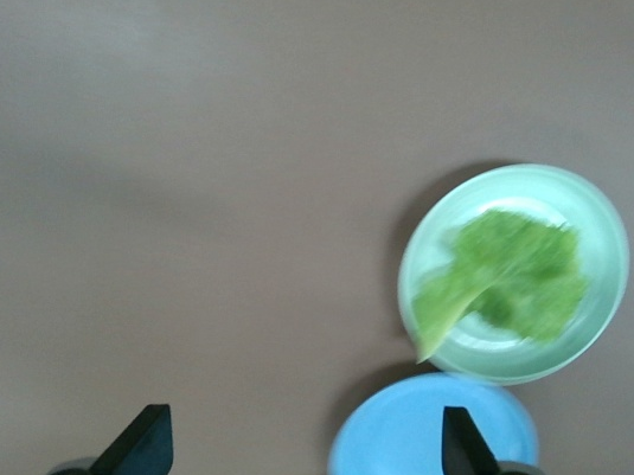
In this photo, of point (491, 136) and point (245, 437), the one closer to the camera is point (491, 136).
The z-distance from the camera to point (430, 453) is forty-five centimetres.
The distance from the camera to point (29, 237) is forty-one centimetres.
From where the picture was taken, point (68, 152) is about forty centimetres away.
